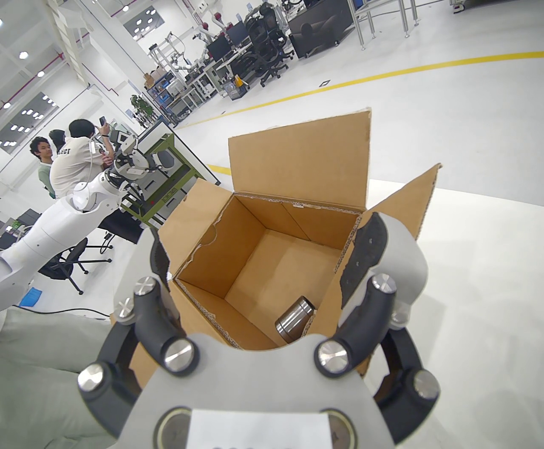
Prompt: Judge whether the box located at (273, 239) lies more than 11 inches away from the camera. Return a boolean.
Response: True

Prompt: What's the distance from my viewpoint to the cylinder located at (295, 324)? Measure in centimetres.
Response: 33.6 centimetres.

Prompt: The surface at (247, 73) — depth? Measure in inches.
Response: 163.9 inches.

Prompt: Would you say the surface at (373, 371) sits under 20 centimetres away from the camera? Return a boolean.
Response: False

